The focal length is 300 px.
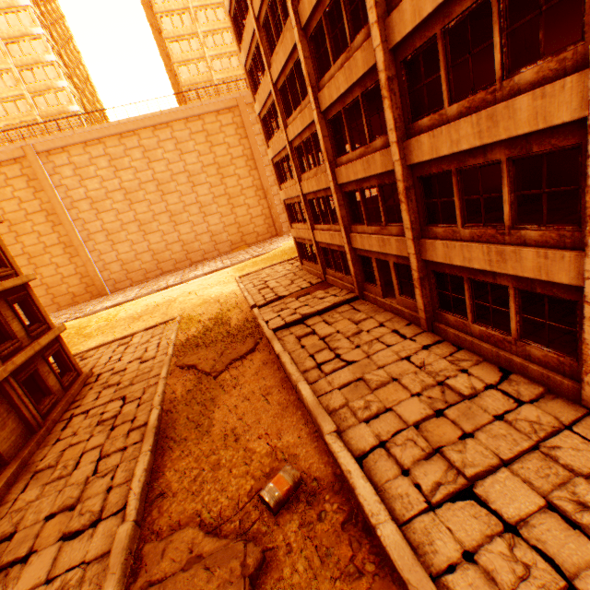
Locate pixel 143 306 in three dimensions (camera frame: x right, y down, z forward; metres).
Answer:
(-13.93, 1.06, 27.09)

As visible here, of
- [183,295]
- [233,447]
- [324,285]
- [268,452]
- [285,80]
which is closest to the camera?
[268,452]

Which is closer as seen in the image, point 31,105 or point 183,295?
point 183,295

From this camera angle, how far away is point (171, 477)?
28.8 ft

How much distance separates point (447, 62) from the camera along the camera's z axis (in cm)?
684

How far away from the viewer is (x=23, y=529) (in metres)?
8.29

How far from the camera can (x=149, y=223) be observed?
38438mm

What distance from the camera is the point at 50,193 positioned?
34469 mm

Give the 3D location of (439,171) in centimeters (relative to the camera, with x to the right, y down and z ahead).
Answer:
(394, -339, 806)

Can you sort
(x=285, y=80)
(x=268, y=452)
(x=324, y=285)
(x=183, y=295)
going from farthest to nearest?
(x=183, y=295) > (x=324, y=285) > (x=285, y=80) > (x=268, y=452)

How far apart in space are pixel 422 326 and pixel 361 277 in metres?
4.75

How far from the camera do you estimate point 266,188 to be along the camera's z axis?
4138 cm

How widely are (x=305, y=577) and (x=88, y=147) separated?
146ft

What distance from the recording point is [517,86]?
18.5ft

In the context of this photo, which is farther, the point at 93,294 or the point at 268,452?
the point at 93,294

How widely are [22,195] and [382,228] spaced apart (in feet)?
139

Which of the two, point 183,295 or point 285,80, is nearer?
point 285,80

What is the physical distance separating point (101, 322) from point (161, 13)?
4415 cm

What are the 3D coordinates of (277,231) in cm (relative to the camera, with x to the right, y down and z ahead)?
(-264, -927, 4331)

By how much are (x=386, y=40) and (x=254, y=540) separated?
12.5 metres

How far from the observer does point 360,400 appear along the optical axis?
8.46m

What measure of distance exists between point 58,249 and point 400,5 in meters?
42.9

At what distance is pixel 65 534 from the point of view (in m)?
7.72
